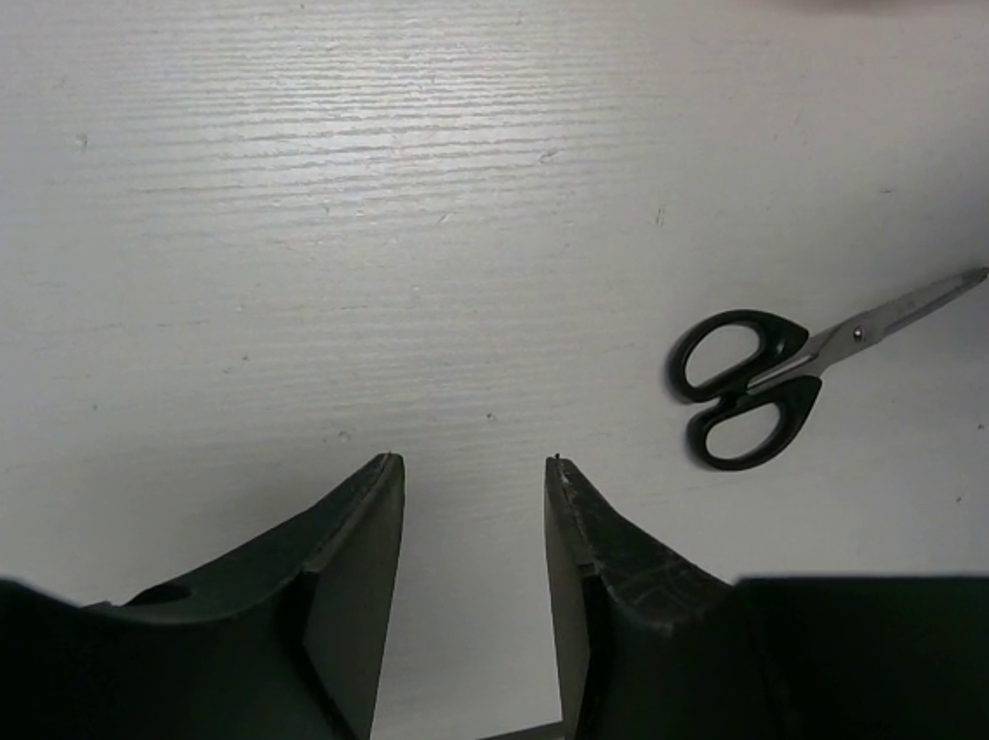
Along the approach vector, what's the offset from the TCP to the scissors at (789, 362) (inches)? about 4.2 inches
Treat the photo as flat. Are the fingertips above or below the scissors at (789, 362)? below
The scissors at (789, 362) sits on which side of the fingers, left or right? right
